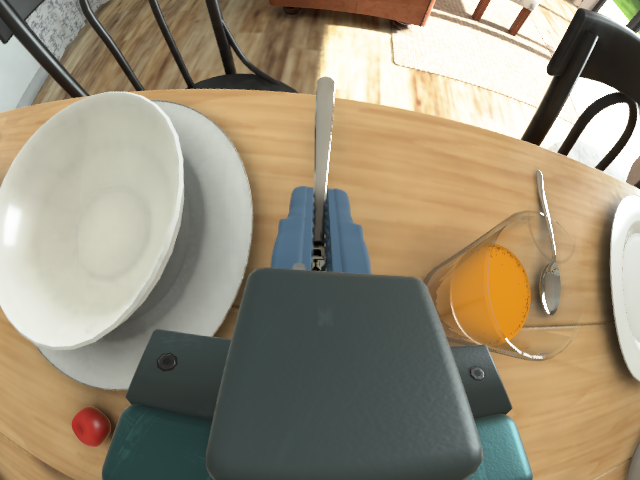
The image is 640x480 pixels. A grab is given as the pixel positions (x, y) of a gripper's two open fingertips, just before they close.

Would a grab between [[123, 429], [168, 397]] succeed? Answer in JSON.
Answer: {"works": false, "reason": "misses"}

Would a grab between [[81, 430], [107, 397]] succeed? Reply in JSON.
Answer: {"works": true}

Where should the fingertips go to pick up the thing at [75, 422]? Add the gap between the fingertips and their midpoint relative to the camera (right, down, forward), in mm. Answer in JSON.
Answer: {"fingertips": [[84, 392], [116, 452]], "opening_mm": 51, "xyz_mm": [-163, 136, 158]}

